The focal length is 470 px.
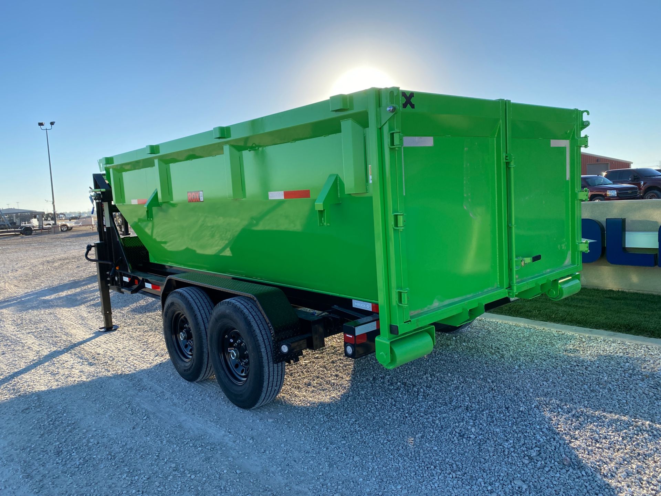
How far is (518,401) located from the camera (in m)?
4.14

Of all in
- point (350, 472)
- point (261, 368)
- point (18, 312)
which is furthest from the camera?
point (18, 312)

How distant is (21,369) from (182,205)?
2.82 metres

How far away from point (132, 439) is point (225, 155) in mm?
2663

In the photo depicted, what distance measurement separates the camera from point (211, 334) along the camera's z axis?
4.50 metres

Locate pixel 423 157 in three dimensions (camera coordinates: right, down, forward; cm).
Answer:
(70, -67, 354)

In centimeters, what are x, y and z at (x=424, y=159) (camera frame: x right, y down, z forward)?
(70, -66, 354)

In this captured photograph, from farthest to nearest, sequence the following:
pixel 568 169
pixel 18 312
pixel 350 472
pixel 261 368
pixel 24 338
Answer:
pixel 18 312, pixel 24 338, pixel 568 169, pixel 261 368, pixel 350 472

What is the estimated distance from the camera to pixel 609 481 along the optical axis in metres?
3.04

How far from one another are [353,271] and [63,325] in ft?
20.1

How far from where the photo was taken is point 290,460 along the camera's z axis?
3473mm

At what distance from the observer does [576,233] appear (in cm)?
504

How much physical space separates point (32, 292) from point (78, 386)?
7.22 m

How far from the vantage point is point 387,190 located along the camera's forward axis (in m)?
3.31

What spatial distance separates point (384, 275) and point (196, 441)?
2053 mm

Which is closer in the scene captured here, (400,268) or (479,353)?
(400,268)

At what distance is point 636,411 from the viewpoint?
385 centimetres

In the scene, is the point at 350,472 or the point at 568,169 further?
the point at 568,169

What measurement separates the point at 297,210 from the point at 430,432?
6.96 feet

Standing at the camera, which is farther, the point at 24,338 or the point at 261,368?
the point at 24,338

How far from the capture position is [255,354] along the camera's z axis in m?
3.98

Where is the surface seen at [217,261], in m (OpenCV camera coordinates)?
(-1.33, 0.16, 5.56)

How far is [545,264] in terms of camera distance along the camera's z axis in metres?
4.76
